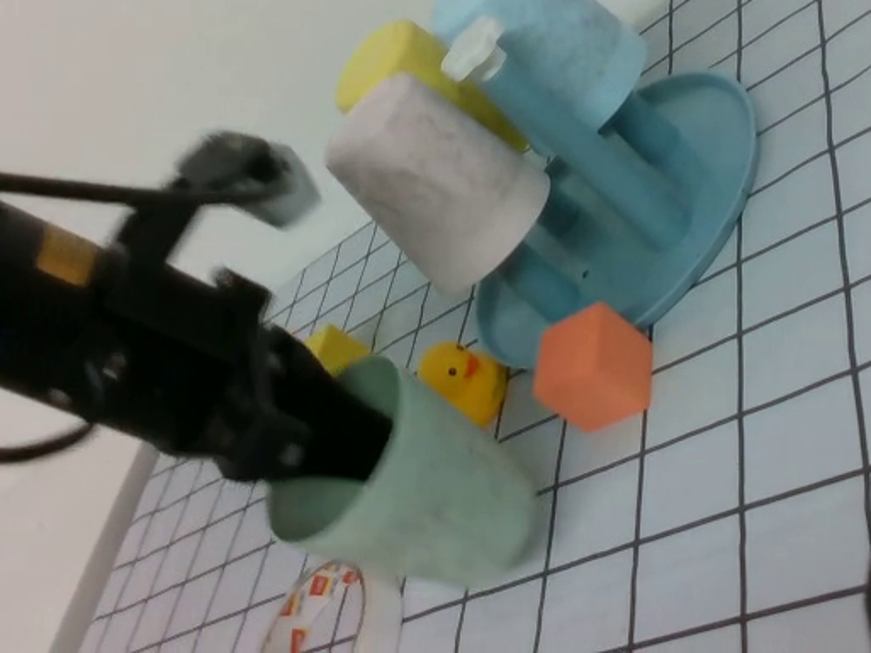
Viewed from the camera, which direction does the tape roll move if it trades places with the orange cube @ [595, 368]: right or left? right
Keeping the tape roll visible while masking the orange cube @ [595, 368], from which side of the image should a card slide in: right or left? right
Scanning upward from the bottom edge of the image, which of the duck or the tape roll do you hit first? the tape roll
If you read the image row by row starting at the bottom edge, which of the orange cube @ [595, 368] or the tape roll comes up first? the tape roll
